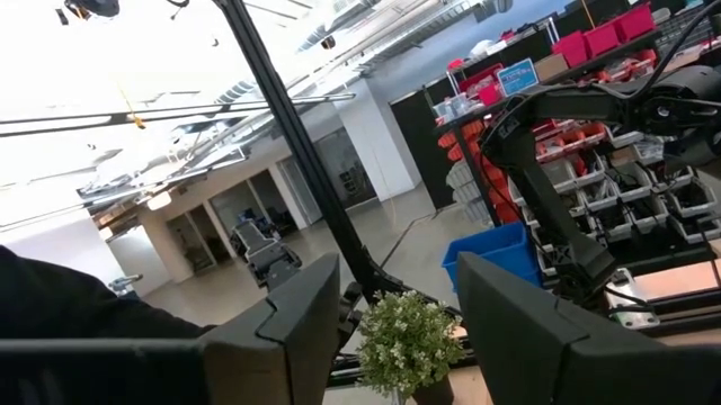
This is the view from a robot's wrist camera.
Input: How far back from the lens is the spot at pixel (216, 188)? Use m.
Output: 5.40
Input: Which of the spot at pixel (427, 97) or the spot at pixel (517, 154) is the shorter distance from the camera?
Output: spot at pixel (517, 154)
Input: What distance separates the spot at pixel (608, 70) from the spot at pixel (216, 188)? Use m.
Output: 4.96
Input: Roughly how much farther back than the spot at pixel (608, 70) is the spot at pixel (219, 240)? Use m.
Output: 3.48
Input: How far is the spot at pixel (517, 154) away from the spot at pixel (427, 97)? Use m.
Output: 4.48
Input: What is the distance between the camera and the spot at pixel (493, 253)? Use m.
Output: 2.27
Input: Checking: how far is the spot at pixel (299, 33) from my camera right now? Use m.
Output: 4.25
